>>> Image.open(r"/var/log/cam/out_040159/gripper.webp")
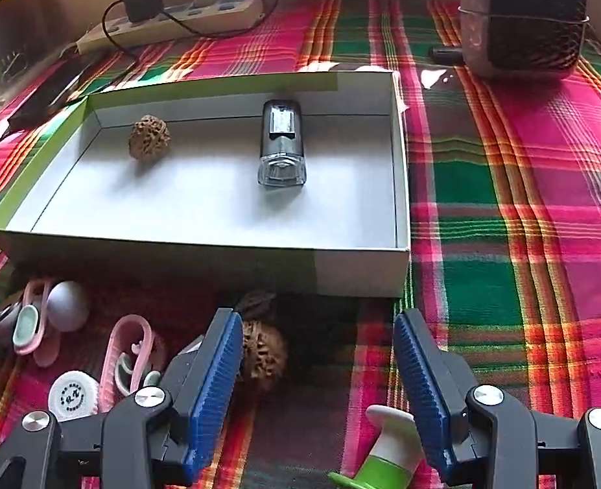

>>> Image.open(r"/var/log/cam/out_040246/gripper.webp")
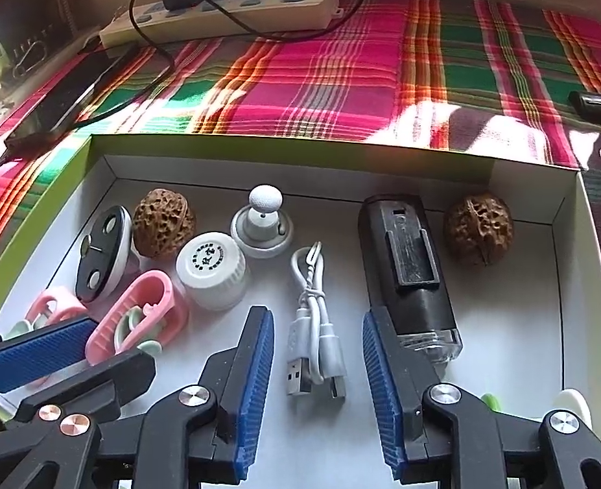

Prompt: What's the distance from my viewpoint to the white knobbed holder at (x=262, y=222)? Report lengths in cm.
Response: roughly 15.6 centimeters

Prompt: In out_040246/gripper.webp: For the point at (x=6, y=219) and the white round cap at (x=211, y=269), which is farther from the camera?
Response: the point at (x=6, y=219)

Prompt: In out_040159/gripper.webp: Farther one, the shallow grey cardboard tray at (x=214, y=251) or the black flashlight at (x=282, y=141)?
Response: the black flashlight

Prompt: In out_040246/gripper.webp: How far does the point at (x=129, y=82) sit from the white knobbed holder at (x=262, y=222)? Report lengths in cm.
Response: roughly 24.5 centimeters

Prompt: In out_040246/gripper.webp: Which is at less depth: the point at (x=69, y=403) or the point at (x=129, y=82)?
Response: the point at (x=69, y=403)

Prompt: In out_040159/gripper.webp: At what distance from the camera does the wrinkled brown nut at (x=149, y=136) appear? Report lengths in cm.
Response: roughly 24.2 centimeters

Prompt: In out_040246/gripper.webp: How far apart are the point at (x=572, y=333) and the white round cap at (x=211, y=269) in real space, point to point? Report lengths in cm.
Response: roughly 13.8 centimeters

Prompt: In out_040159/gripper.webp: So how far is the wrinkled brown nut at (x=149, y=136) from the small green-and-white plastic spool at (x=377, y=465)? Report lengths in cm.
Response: roughly 22.8 centimeters

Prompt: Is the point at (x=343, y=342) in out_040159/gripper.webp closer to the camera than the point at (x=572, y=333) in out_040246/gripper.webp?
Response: no

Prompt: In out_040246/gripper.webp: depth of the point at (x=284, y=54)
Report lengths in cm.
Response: roughly 28.7 centimeters

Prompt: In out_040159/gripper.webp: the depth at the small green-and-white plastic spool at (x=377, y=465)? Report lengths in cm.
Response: roughly 11.2 centimeters

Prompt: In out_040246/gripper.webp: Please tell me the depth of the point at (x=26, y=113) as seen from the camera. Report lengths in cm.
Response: roughly 29.2 centimeters

